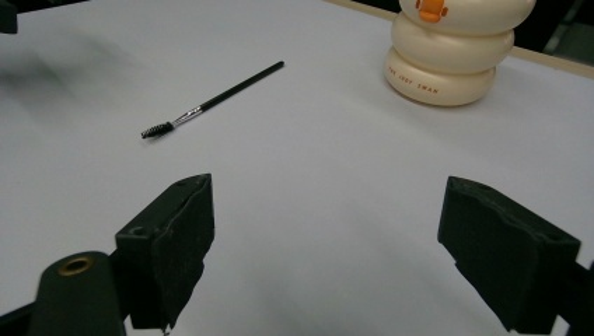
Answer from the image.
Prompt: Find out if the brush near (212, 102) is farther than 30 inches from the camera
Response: no

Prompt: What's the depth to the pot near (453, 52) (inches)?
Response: about 9.5 inches

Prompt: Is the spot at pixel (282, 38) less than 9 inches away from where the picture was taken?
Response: no

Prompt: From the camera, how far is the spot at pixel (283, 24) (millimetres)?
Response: about 417 millimetres

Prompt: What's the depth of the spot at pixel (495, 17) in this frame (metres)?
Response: about 0.222 metres

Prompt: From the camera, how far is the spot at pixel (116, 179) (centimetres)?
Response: about 21.7 centimetres

